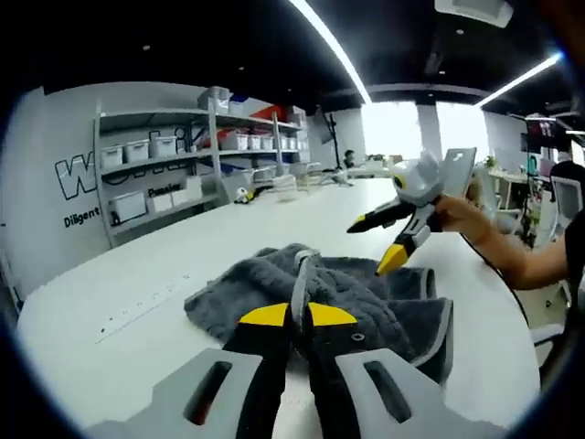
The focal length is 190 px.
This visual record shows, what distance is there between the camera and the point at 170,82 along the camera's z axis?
76.53 inches

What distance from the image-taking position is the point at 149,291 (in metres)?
0.289

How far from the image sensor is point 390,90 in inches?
165.19

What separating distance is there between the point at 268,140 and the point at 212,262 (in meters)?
3.313

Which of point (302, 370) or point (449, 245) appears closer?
point (302, 370)

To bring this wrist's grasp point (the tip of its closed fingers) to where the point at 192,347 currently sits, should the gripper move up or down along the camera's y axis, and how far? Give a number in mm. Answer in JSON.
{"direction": "down", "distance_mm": 107}

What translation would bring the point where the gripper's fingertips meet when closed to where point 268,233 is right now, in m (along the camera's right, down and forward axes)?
(-0.079, -0.007, 0.438)

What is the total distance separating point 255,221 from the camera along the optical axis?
70.8 cm

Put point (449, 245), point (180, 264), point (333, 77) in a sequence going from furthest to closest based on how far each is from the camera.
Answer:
point (333, 77) > point (180, 264) > point (449, 245)

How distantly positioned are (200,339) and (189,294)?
0.403 feet

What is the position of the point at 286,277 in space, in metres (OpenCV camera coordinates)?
(-0.013, 0.078, 0.248)

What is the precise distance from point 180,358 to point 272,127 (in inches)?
161.80

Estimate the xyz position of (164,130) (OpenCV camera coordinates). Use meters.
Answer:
(-1.879, -1.256, 2.069)

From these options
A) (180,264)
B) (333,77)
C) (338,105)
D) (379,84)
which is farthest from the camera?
(338,105)

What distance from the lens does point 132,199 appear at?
1.512 metres

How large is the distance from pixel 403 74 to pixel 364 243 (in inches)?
199.99

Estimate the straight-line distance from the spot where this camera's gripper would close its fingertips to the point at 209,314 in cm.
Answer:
18.3

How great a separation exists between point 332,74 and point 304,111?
1922 millimetres

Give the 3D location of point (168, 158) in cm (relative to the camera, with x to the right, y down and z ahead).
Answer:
(-139.6, -65.7, 171.4)

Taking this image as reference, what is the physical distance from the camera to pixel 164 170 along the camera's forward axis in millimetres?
2176

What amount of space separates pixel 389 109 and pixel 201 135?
5000 millimetres

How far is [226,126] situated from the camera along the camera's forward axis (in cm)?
305.4

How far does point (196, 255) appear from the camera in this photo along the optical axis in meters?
0.450

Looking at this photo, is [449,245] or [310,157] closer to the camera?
[449,245]

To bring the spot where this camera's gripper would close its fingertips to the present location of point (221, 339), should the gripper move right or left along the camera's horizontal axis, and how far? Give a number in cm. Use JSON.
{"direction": "left", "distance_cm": 8.8}

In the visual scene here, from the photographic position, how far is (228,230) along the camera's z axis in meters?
0.642
